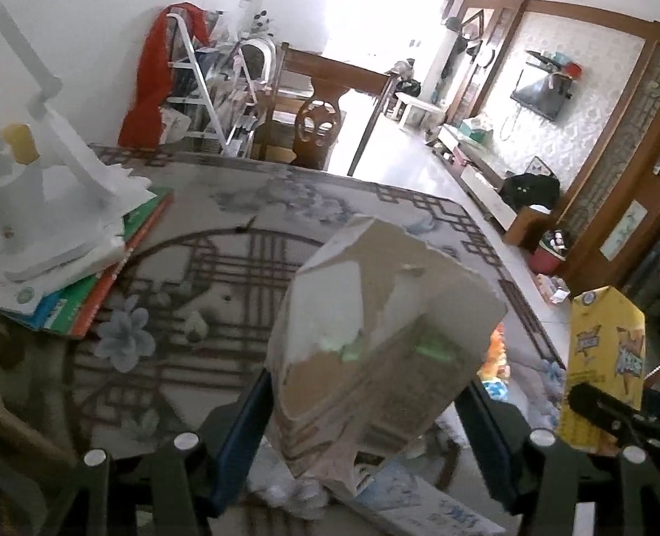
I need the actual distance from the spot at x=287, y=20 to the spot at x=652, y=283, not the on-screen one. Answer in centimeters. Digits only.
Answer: 419.3
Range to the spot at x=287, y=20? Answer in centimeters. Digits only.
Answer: 282.1
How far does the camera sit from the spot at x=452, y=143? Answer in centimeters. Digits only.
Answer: 343.4
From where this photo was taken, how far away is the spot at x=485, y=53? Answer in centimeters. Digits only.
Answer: 335.1
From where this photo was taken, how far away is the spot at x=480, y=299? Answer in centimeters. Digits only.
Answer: 8.4
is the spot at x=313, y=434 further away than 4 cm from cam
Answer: yes
